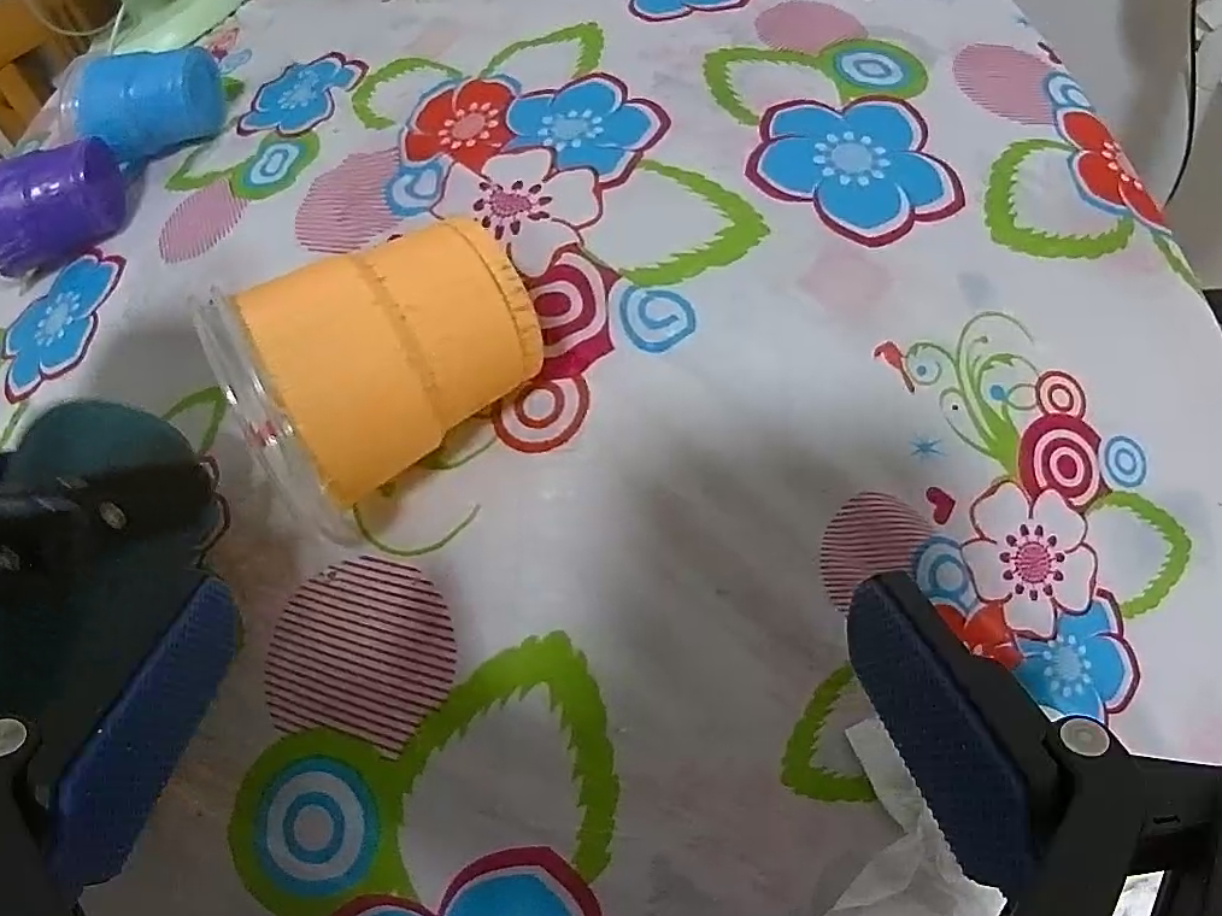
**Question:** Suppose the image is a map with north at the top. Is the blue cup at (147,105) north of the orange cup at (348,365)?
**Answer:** yes

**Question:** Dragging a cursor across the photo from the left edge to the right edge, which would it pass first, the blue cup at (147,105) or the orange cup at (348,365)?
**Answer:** the blue cup

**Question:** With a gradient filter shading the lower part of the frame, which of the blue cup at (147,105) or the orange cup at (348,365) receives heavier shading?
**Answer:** the orange cup

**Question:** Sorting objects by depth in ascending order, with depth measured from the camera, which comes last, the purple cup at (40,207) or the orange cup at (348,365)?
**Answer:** the purple cup

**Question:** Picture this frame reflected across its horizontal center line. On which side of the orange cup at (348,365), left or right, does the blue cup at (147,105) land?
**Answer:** left

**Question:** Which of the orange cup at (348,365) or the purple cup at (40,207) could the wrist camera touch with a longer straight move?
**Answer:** the purple cup

